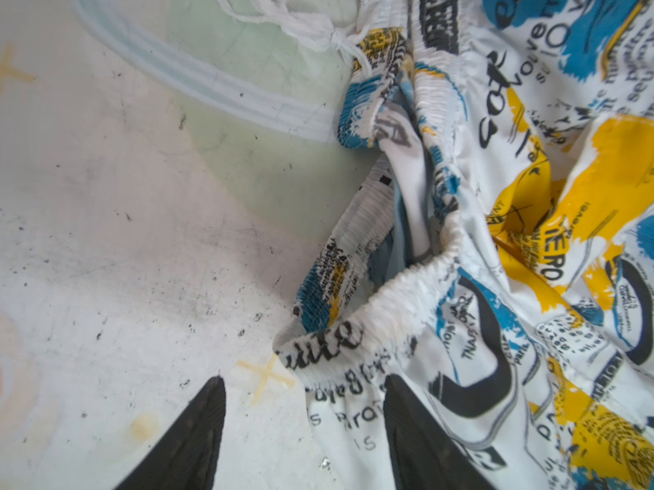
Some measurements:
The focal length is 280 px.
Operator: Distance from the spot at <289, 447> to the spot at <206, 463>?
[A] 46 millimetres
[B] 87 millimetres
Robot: B
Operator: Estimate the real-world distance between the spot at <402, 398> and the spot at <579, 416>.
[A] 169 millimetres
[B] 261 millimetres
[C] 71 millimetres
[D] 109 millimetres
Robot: A
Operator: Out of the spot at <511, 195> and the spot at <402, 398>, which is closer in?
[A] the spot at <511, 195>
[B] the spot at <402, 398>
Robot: B
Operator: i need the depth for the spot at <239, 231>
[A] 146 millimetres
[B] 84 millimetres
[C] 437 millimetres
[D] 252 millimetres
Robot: A
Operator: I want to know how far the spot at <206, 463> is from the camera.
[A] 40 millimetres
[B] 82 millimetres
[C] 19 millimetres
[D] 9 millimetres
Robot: B
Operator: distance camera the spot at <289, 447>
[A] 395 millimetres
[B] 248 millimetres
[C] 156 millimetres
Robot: C
